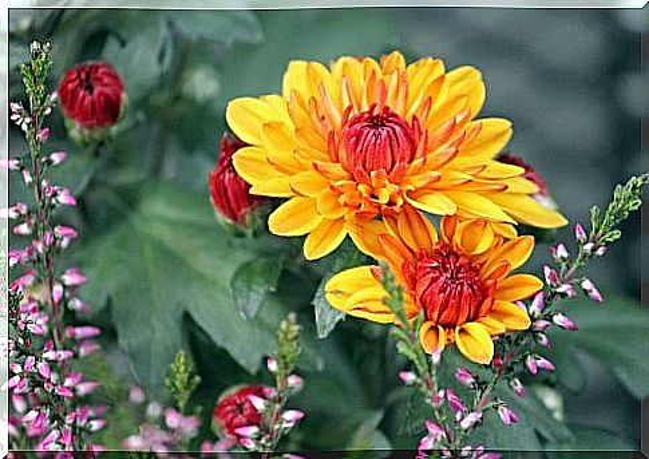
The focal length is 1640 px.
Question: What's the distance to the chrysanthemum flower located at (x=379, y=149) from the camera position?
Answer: That's 31.2 centimeters.

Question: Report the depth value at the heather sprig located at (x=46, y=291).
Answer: Looks like 32.9 centimeters.

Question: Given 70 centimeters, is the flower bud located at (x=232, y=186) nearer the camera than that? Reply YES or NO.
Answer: YES

